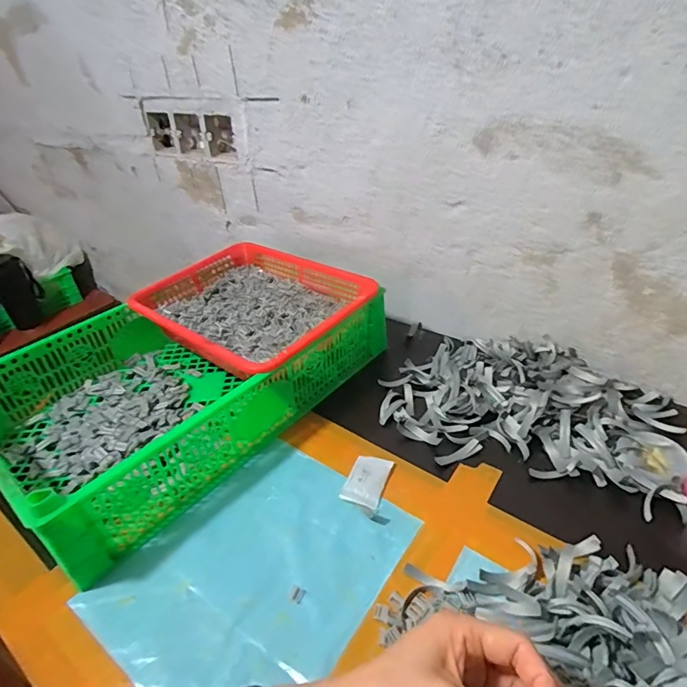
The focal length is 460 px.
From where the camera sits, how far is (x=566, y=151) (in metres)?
0.506

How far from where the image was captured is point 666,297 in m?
0.515

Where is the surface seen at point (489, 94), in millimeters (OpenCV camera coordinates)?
(165, -281, 524)

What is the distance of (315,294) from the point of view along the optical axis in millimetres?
688

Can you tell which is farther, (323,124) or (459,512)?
(323,124)

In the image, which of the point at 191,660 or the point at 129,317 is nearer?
the point at 191,660

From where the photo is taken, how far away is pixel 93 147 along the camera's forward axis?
1106mm

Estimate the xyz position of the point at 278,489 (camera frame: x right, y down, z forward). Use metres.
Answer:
(-0.069, 0.155, 0.491)

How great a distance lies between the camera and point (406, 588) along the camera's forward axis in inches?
15.44

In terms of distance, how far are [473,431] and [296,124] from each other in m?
0.520

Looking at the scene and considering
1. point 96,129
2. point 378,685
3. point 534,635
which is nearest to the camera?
point 378,685

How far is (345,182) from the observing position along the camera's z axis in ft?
2.306

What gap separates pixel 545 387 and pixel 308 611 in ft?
1.156

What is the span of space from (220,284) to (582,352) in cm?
53.6

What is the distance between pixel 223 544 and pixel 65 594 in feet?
0.454

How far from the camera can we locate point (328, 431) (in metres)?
0.559

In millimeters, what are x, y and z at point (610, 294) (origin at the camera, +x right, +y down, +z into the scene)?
(317, -58, 550)

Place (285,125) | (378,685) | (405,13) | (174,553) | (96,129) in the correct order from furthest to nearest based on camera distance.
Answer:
(96,129)
(285,125)
(405,13)
(174,553)
(378,685)

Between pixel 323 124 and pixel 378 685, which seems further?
pixel 323 124

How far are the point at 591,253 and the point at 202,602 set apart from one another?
0.542 meters

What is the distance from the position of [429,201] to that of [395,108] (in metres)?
0.125

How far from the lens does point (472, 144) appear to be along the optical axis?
1.838 ft

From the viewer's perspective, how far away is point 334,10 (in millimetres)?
579
